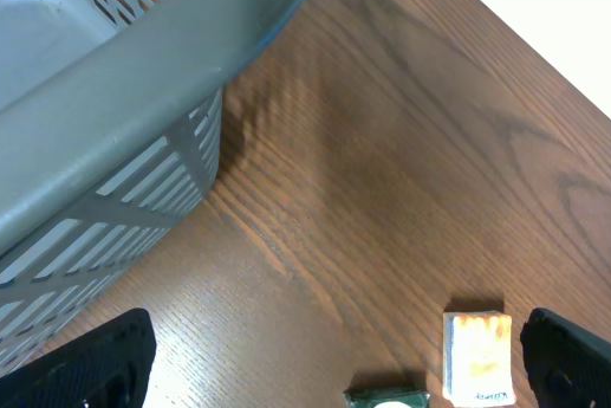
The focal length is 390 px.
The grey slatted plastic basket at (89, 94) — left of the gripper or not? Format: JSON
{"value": true}
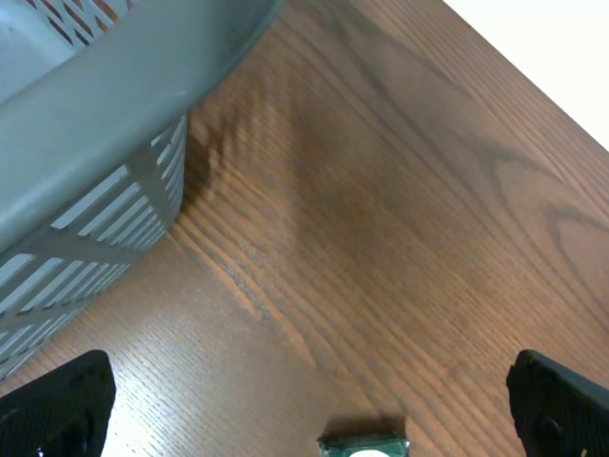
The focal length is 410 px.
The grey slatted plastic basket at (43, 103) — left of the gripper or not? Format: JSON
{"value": true}
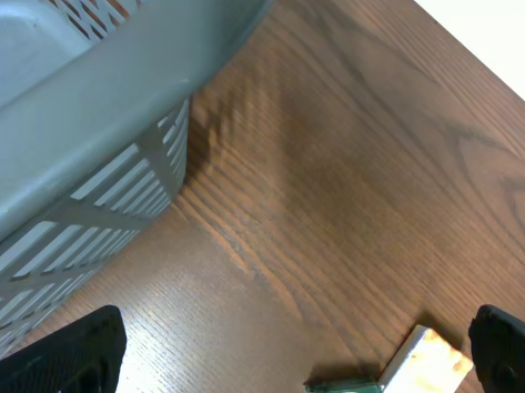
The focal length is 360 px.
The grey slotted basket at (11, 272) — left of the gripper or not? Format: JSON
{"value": true}
